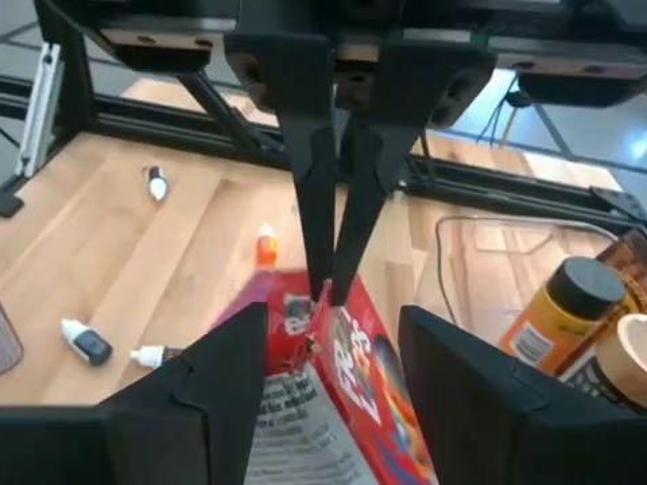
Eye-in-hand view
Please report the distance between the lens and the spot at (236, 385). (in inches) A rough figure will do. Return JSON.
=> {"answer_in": 3}
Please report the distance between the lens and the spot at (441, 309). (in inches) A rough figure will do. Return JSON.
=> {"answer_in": 17}
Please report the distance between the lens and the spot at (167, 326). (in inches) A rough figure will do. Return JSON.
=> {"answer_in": 14}
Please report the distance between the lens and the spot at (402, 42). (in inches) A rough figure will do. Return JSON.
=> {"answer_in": 5}
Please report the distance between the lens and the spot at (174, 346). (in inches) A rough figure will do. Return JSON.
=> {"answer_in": 14}
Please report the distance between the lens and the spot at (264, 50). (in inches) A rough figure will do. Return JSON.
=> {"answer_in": 5}
